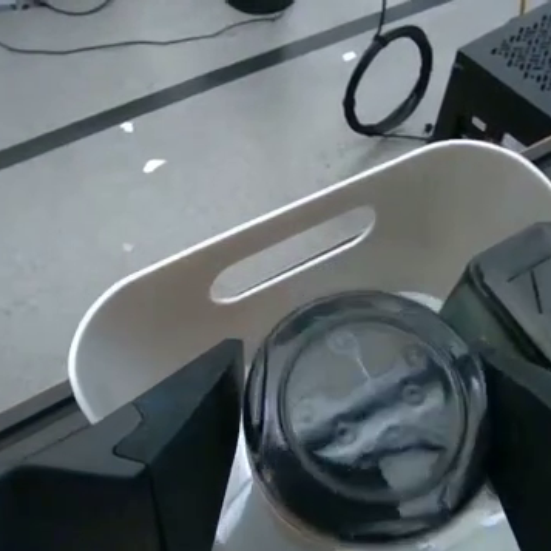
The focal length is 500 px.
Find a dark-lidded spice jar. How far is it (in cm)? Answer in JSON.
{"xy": [366, 405], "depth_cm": 7.9}
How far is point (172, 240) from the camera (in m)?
1.212
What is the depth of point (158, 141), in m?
1.380
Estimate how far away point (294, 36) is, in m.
1.610
